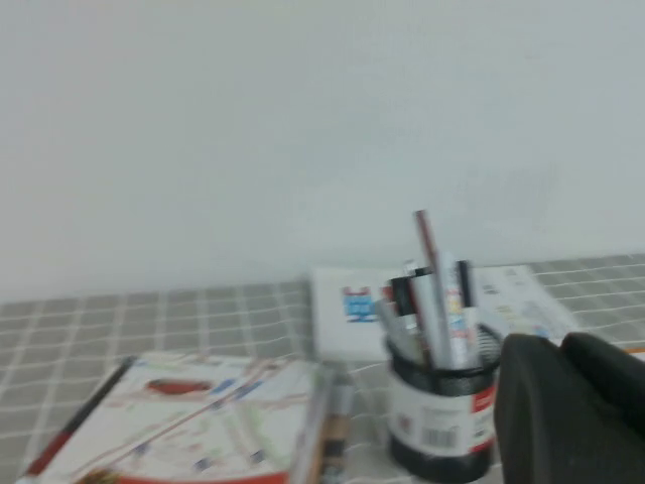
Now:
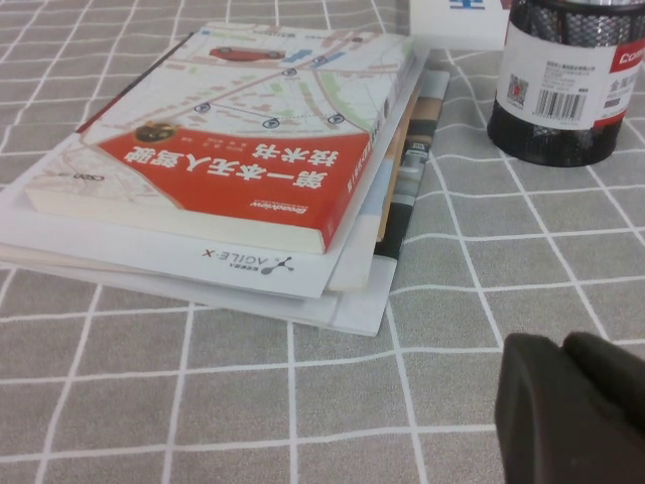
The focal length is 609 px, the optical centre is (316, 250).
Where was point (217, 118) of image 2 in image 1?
[153, 461]
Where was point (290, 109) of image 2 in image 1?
[218, 447]
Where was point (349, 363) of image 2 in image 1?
out of view
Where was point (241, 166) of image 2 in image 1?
out of view
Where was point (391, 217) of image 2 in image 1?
out of view
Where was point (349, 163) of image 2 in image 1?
out of view
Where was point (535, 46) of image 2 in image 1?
[412, 393]
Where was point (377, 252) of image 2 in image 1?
out of view
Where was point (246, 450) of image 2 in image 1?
out of view
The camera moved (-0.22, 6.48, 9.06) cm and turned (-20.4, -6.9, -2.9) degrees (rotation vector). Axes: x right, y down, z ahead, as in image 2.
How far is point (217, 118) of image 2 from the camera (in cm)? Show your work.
In image 1: (153, 461)
Lens distortion: small
Corrected for the turn = (153, 461) rotated by (20.4, 6.9, 2.9) degrees = (232, 228)
Shift in y = 228 - 118 = 110 px
Pixels from centre = 228 - 250 = -22 px
Depth = (focal length × move down - pixels from centre × move ahead) / shift = (609 × 6.48 - (-22) × 9.06) / 110 = (3946.32 - (-199.32)) / 110 = 4145.64 / 110 = 37.7 cm
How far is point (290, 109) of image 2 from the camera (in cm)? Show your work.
In image 1: (218, 447)
Lens distortion: small
Corrected for the turn = (218, 447) rotated by (20.4, 6.9, 2.9) degrees = (292, 220)
Shift in y = 220 - 109 = 111 px
Pixels from centre = 220 - 250 = -30 px
Depth = (focal length × move down - pixels from centre × move ahead) / shift = (609 × 6.48 - (-30) × 9.06) / 111 = (3946.32 - (-271.8)) / 111 = 4218.12 / 111 = 38.0 cm
